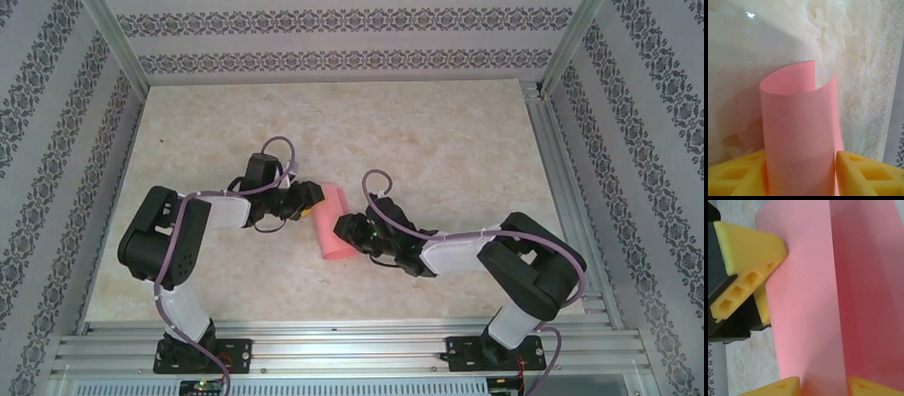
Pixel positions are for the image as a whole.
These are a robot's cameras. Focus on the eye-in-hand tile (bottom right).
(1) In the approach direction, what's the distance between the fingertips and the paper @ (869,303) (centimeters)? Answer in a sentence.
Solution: The along-axis distance from the fingertips to the paper @ (869,303) works out to 4.2 centimeters.
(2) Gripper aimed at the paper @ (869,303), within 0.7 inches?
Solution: No.
